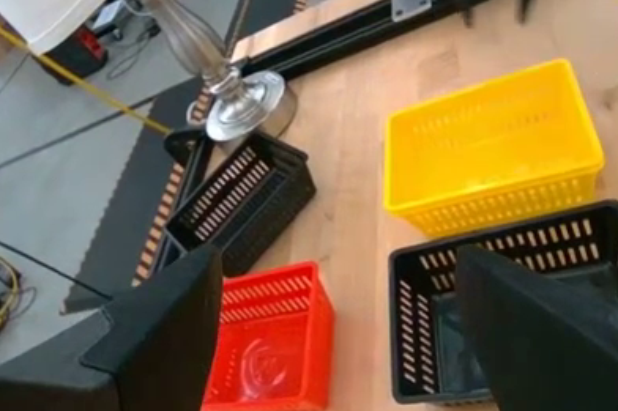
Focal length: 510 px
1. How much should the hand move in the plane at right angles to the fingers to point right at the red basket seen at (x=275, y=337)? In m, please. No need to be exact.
0.03 meters left, then 0.23 meters down
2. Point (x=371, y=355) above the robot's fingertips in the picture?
no
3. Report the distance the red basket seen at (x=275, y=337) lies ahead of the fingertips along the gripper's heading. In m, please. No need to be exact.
0.29 meters
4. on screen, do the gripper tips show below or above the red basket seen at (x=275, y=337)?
above
